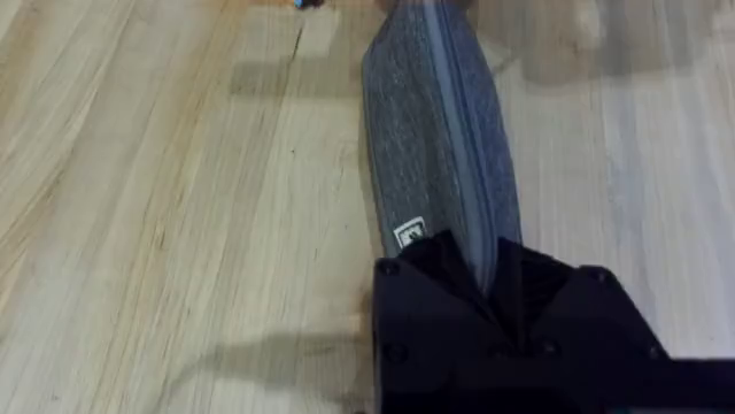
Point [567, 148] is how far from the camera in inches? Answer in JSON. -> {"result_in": 11.3}
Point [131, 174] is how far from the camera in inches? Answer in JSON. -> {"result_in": 11.2}
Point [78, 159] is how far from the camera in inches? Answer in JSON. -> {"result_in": 11.3}
